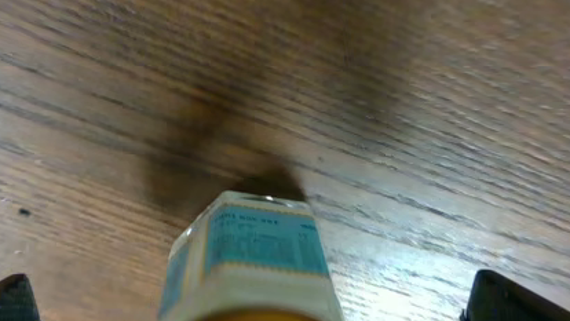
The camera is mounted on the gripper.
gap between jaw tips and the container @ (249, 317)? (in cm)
roughly 1.9 centimeters
